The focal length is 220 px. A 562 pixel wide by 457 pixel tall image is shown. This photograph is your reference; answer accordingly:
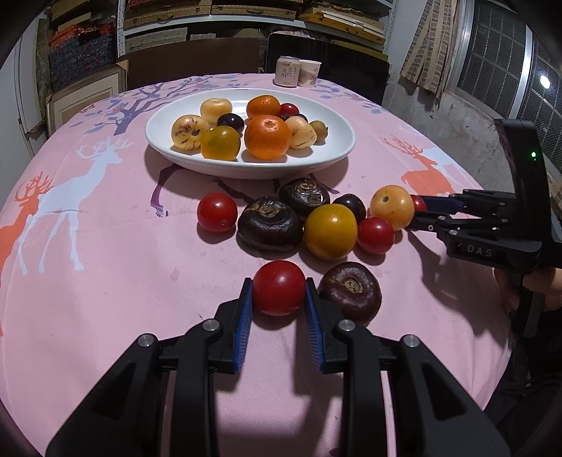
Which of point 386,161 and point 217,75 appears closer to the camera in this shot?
point 386,161

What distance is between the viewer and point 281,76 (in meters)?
0.48

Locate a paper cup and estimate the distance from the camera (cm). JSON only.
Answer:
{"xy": [309, 73], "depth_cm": 48.9}

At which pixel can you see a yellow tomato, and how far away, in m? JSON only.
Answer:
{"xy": [330, 231], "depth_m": 0.131}

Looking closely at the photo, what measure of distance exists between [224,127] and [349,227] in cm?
14.2

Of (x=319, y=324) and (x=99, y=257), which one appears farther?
(x=99, y=257)

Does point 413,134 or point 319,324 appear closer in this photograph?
point 319,324

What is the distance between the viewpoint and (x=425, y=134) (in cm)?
121.1

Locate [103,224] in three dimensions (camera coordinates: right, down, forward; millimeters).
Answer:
(-150, -7, 142)

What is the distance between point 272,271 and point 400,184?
222 millimetres

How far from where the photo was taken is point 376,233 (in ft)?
0.48

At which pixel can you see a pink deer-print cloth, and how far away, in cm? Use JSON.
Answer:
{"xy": [105, 246], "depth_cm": 12.9}

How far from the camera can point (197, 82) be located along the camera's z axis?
1.524ft

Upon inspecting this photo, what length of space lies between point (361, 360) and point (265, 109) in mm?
282

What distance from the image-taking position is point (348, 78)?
121.5cm

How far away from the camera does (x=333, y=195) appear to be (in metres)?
0.20

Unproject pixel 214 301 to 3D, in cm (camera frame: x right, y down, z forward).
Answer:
(-3.9, 4.2, 12.2)

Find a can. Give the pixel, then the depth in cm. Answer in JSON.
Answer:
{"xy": [287, 71], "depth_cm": 46.2}

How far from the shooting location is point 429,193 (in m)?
0.24

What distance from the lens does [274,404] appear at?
86mm

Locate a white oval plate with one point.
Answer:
(327,151)

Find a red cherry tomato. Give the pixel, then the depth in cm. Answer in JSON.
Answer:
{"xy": [278, 287], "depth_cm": 10.4}

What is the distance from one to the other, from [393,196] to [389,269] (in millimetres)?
62
